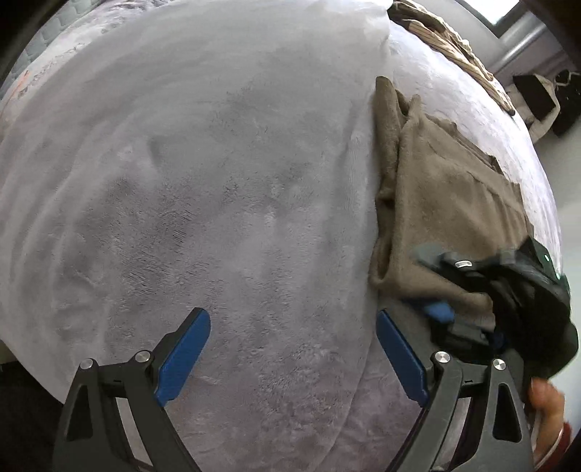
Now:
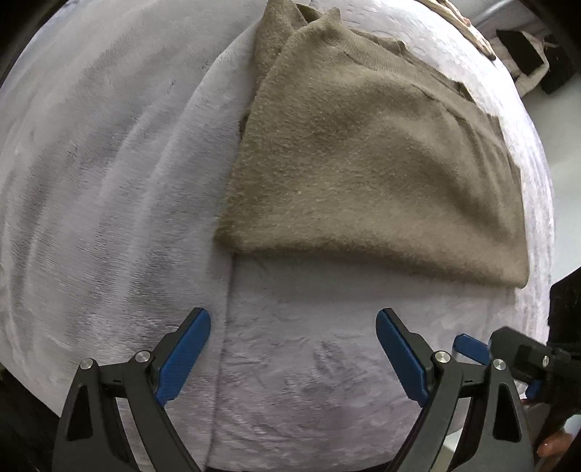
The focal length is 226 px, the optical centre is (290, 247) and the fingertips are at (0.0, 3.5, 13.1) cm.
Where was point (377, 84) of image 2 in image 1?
[448, 175]
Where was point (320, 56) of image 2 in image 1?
[417, 148]
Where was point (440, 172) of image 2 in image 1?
[483, 243]
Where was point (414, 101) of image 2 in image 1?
[469, 186]
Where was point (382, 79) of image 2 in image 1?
[451, 170]
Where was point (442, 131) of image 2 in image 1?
[485, 210]
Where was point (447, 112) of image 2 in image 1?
[487, 191]
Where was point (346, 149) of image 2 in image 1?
[437, 229]
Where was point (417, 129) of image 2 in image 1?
[471, 210]
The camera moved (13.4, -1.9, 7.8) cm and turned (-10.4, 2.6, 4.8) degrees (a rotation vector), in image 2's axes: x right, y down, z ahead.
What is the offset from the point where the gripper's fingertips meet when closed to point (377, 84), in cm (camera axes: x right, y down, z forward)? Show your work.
Same point in image 1: (448, 175)
Lens distortion: too large to triangulate
Depth by eye ≈ 14.7 cm
Right of the camera ≈ 7.5 cm
Down from the camera ≈ -14.1 cm
From the fingertips = (right, down, depth) - fingertips = (7.5, -14.1, 14.7) - (0.0, 3.5, 13.1) = (7.5, -17.6, 1.6) cm
Between the fingers? no
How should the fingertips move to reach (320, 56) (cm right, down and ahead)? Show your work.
Same point in image 1: (417, 148)
Lens distortion: too large to triangulate
Depth by eye ≈ 13.6 cm
Right of the camera ≈ 2.4 cm
Down from the camera ≈ -15.8 cm
From the fingertips = (right, down, depth) - fingertips = (2.4, -15.8, 13.6) - (0.0, 3.5, 13.1) = (2.4, -19.3, 0.5) cm
Between the fingers? no
